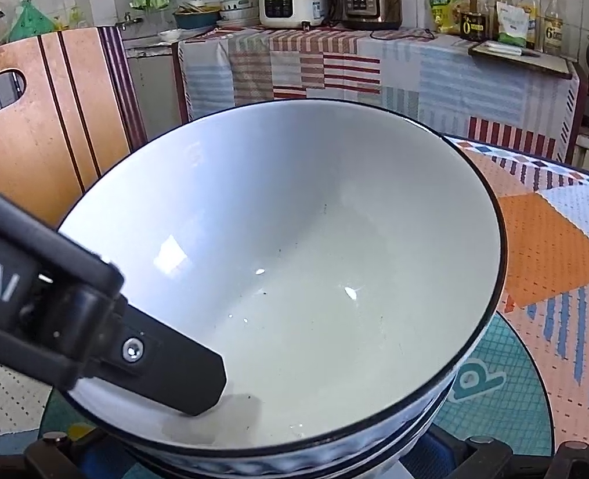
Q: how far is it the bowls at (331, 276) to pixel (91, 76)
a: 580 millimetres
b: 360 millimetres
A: a
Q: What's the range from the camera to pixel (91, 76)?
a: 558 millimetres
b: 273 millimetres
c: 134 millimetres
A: a
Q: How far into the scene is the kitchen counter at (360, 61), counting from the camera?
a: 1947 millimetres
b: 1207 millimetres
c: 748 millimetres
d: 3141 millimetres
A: b
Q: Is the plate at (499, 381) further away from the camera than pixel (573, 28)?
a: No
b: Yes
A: a
